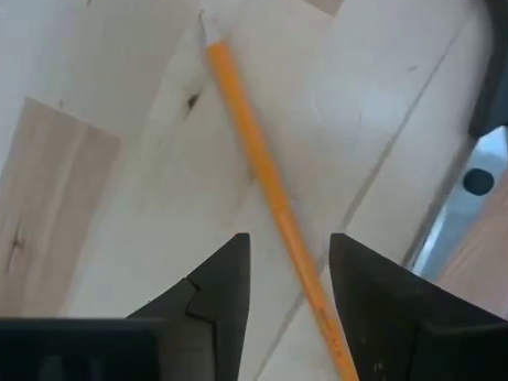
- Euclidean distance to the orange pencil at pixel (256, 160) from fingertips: 40 mm.
